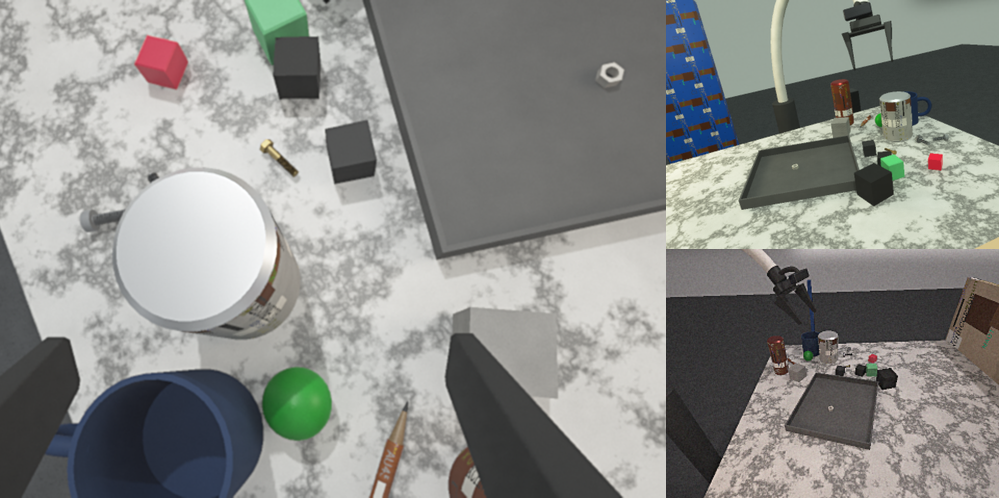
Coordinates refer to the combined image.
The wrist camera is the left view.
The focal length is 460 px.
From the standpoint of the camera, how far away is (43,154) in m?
0.328

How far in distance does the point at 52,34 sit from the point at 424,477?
0.417 metres

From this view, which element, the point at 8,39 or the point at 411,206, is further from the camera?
the point at 8,39

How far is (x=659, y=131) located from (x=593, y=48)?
0.070 meters

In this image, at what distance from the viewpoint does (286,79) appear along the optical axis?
1.007ft

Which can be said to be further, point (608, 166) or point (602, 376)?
point (608, 166)

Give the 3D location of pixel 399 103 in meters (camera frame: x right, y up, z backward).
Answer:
(0.042, 0.094, -0.303)

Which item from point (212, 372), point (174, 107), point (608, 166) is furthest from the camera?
point (174, 107)

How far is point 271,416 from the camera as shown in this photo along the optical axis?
24.9 centimetres

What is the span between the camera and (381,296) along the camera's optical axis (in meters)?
0.297

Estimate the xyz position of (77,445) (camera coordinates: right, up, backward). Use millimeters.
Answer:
(-120, -92, -208)

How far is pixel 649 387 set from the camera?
0.281 metres

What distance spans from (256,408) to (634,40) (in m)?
0.344

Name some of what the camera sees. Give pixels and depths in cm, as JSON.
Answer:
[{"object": "pen", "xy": [389, 458], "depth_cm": 26.6}, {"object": "bolt", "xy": [278, 156], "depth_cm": 31.3}, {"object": "mug", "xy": [163, 438], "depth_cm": 27.7}, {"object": "ball", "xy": [297, 404], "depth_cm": 24.5}, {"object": "can", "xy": [205, 256], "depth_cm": 19.3}, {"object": "block", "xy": [517, 345], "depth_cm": 24.7}]

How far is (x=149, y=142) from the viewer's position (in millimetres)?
327

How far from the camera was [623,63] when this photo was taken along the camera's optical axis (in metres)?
0.324

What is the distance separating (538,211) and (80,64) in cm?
34.7

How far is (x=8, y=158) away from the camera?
1.077 ft
